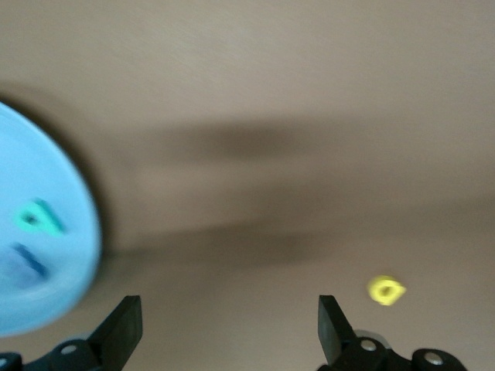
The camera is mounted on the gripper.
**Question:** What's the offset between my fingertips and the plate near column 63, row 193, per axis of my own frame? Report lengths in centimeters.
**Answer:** It needs 13.0 centimeters to the left, 5.3 centimeters up and 6.4 centimeters forward.

